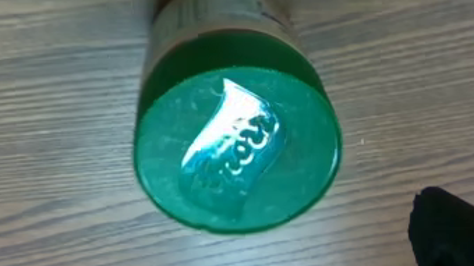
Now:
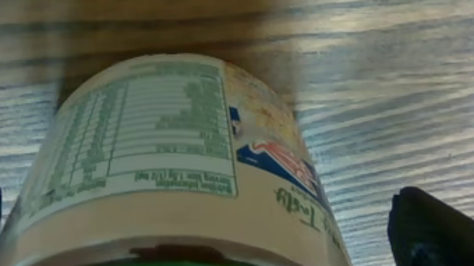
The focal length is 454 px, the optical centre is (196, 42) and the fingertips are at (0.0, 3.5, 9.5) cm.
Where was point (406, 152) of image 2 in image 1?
[354, 49]
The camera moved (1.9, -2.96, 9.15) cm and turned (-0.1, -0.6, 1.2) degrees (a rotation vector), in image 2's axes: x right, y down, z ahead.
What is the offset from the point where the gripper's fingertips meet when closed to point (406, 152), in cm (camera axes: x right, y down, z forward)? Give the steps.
Match in image 1: (354, 49)
Lens distortion: small
With the camera's turn undone = (354, 49) rotated by (0.1, 0.6, -1.2) degrees = (359, 45)
Disparity in y = 45 - 152 = -107 px
Pixels from centre = 45 - 42 = 3 px
Depth = (focal length * move down - pixels from centre * move ahead) / disparity = (454 * (-2.96) - 3 * 9.15) / (-107) = (-1343.84 - 27.45) / (-107) = -1371.29 / (-107) = 12.8 cm
Right of the camera = (x - centre x) * depth / focal length = (406 - 196) * 12.8 / 454 = 5.9 cm
Down from the camera = (y - centre y) * depth / focal length = (152 - 42) * 12.8 / 454 = 3.1 cm
From the fingertips = (right, down, depth) - fingertips = (5.9, 3.1, 12.8) - (0.0, 3.5, 9.5) = (5.9, -0.4, 3.3) cm
Would closing now pinch that exact spot? no
